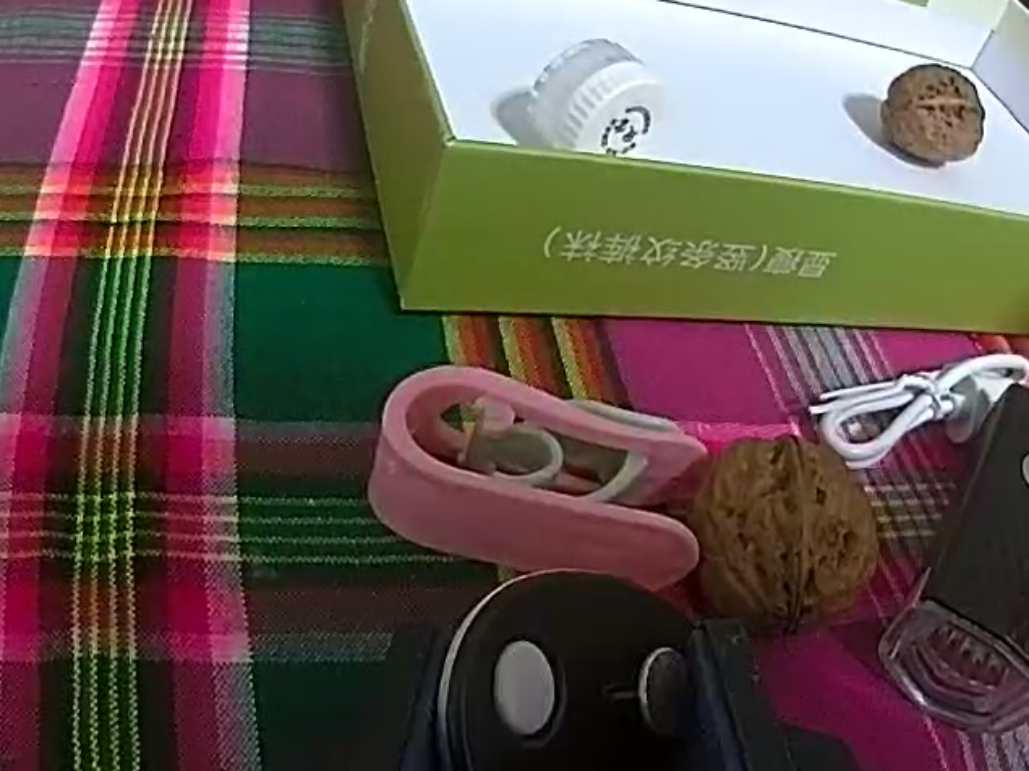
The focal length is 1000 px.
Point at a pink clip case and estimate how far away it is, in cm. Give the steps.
Location: (520, 481)
Edge pixels: (377, 439), (650, 509)
Apparent size = sqrt((650 - 377)^2 + (509 - 439)^2) = 282 px
Physical size: about 4.1 cm
Depth = focal length * physical size / apparent size = 1000 * 4.1 / 282 = 14.5 cm
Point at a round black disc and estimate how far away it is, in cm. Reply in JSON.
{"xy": [569, 724], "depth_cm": 10.6}
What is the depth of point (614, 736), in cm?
10.7
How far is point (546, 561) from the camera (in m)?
0.140
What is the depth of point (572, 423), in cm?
14.3
